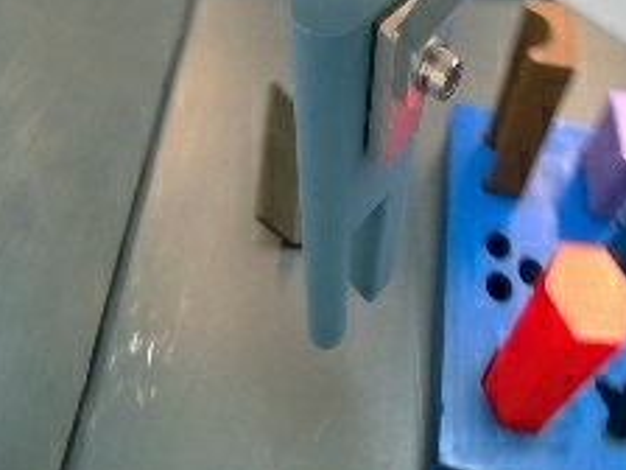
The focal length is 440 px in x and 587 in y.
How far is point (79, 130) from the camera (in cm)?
37.8
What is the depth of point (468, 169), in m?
0.355
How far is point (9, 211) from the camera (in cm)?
32.0
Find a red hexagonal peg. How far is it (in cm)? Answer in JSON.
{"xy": [579, 311], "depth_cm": 19.0}
